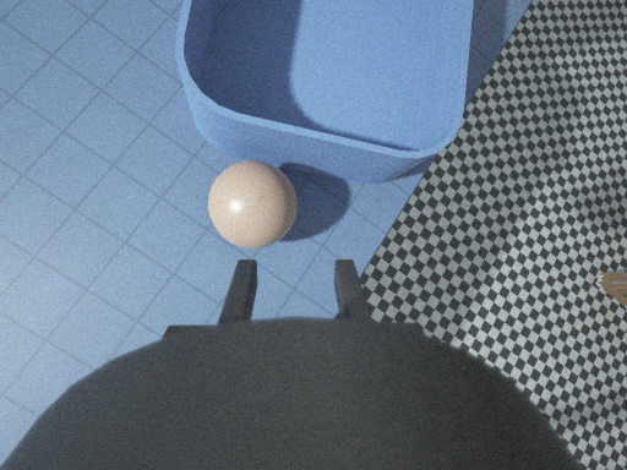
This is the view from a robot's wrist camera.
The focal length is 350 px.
Of the point at (611, 193) and the bin @ (327, 81), the camera is closer to the bin @ (327, 81).
From the camera's viewpoint, the closer of the point at (465, 329) and the ball @ (252, 205) is the ball @ (252, 205).
The camera sees the point at (16, 403) at a depth of 0.25 m.
The distance from the point at (465, 329) to the bin @ (327, 81) is 1.29 m.
